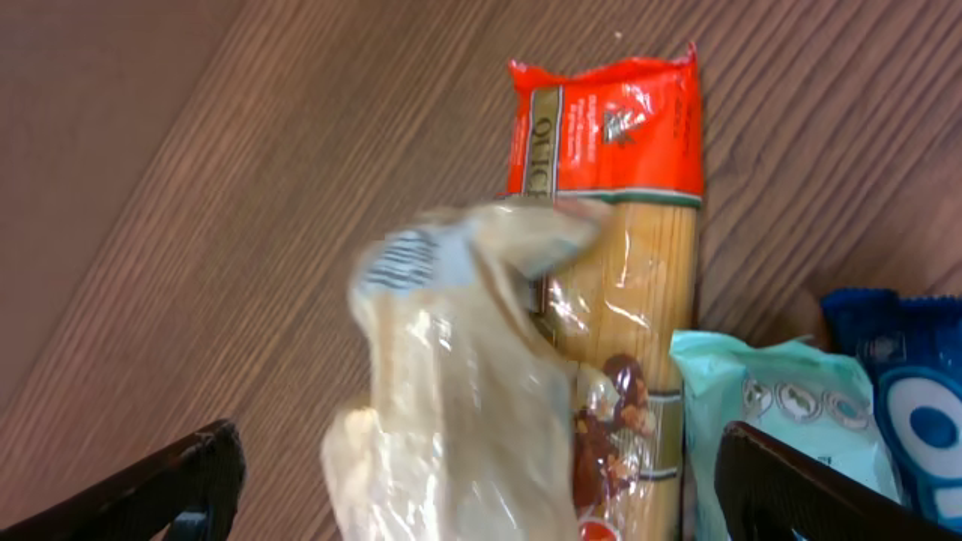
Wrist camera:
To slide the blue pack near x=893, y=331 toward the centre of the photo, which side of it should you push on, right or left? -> right
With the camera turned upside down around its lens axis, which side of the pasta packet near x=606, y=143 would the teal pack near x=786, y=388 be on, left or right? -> left
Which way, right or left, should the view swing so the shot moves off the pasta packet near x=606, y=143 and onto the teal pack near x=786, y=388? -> right
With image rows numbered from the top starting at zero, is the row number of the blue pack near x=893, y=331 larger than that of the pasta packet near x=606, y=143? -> yes
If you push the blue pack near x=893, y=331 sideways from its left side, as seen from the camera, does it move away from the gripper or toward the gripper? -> away from the gripper
